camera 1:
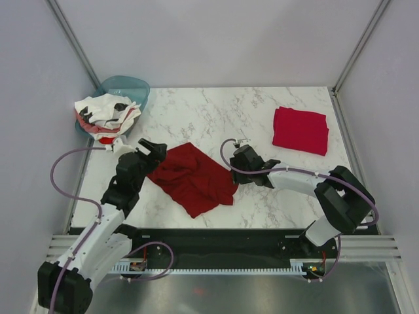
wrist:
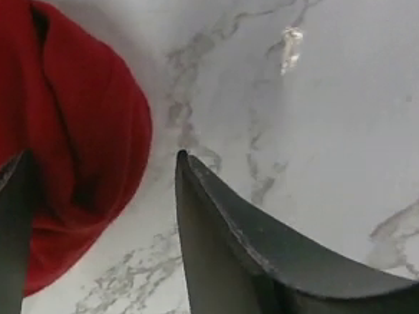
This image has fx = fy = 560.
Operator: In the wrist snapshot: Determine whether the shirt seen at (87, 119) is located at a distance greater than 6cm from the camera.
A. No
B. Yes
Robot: B. Yes
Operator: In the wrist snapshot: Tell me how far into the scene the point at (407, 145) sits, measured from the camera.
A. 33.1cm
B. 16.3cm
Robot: B. 16.3cm
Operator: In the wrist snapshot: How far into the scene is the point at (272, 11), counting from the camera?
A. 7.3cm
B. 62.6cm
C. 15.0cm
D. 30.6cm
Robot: C. 15.0cm
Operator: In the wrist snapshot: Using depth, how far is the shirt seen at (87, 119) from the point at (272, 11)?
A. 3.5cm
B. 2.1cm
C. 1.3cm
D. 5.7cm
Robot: D. 5.7cm
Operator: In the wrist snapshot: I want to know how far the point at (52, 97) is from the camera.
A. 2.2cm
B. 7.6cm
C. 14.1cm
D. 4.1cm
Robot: C. 14.1cm
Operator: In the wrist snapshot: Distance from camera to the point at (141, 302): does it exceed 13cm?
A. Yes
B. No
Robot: A. Yes
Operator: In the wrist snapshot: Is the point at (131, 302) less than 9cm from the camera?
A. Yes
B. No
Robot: B. No
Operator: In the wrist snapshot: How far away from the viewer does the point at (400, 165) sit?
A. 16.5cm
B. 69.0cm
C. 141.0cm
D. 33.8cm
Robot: A. 16.5cm
